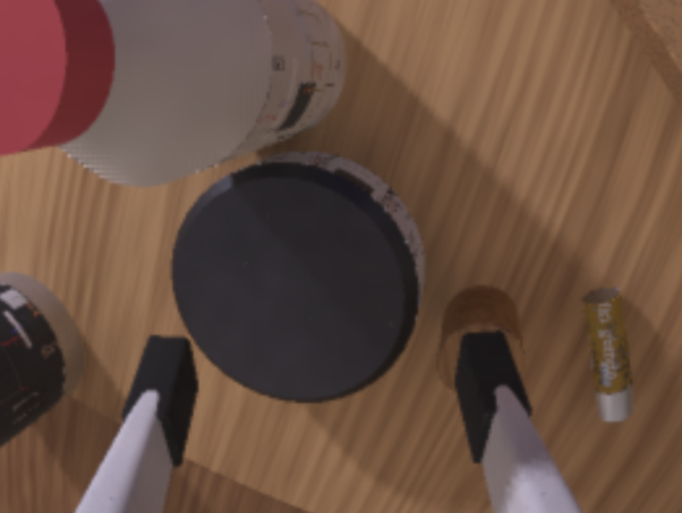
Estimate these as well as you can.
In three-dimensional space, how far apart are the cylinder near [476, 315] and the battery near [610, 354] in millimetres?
55 mm.
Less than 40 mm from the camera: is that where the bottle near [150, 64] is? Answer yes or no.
No.
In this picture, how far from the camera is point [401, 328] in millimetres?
188 mm.
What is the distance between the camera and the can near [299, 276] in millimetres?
190 mm.
